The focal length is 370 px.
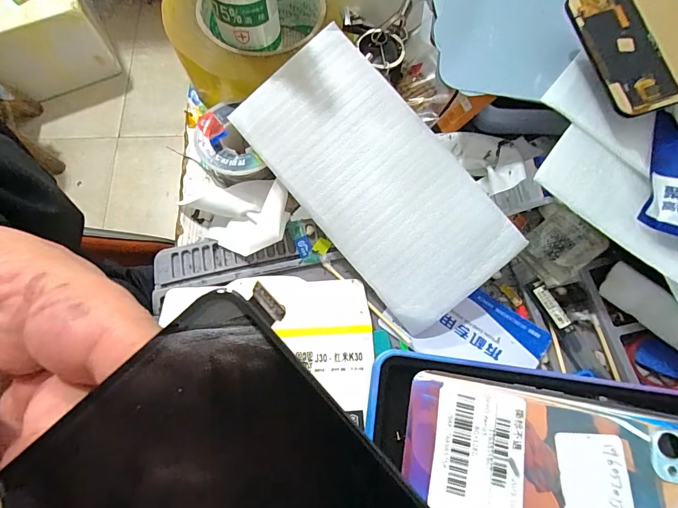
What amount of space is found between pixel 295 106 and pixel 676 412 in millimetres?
251

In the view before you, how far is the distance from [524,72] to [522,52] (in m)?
0.013

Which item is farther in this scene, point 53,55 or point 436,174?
point 53,55

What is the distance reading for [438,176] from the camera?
0.210m

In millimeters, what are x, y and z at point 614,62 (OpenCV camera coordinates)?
(135, -94, 184)

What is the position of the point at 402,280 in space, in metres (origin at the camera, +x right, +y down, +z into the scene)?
(0.035, 0.015, 0.209)

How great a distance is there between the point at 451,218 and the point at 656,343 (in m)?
0.138

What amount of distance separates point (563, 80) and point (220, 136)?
192 mm

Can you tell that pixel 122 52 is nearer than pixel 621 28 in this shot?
No

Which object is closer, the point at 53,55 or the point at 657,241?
the point at 657,241

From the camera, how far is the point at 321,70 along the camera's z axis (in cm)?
21.8

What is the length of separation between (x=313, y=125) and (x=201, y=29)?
99 mm

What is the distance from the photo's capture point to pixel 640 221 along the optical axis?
0.181 metres

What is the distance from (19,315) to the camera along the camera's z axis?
0.091 meters

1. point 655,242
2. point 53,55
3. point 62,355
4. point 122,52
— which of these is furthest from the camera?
point 122,52

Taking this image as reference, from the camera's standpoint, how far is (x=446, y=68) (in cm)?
19.9

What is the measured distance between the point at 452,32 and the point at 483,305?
6.11 inches

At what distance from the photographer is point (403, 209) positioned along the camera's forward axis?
21.0 centimetres

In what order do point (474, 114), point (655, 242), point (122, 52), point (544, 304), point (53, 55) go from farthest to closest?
point (122, 52)
point (53, 55)
point (474, 114)
point (544, 304)
point (655, 242)

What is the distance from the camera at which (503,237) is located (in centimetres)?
20.9

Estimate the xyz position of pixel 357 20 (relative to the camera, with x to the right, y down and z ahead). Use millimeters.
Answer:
(12, -144, 230)

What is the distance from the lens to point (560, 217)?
0.208 meters

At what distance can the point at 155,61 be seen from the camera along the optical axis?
1.216 meters
